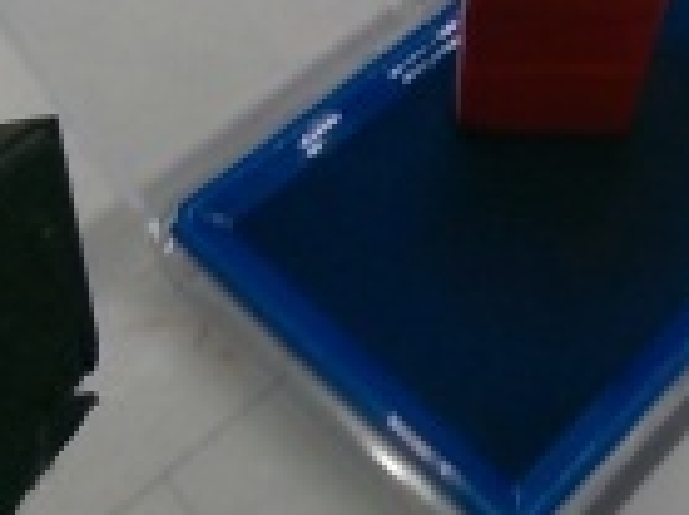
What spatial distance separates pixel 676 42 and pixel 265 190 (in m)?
0.09

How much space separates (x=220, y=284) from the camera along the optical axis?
0.616 feet

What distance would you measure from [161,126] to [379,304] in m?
0.05

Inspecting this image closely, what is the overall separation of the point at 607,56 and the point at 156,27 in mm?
76

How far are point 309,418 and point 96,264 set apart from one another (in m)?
0.05

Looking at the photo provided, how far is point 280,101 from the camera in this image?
0.710 ft

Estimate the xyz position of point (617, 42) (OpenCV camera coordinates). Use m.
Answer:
(0.045, -0.036, 0.175)

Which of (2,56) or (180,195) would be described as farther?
(2,56)

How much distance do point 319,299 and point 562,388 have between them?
4.3 cm

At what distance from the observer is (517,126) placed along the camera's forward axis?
19.6 cm

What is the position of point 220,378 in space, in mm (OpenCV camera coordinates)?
(-21, 21, 195)

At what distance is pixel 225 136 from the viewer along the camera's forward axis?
21.1 cm

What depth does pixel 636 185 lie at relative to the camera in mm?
191

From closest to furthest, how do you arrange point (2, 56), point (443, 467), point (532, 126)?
point (443, 467), point (532, 126), point (2, 56)

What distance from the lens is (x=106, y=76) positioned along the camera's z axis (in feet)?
0.62

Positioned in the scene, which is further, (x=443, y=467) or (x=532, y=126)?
(x=532, y=126)

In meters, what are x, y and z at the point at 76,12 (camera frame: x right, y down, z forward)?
(-0.041, -0.039, 0.180)

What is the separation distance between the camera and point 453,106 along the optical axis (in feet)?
0.66

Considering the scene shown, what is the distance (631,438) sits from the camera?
0.17 meters

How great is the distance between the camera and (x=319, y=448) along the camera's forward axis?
0.613 ft

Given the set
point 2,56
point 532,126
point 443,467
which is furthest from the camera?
point 2,56

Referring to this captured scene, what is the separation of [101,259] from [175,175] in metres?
0.02
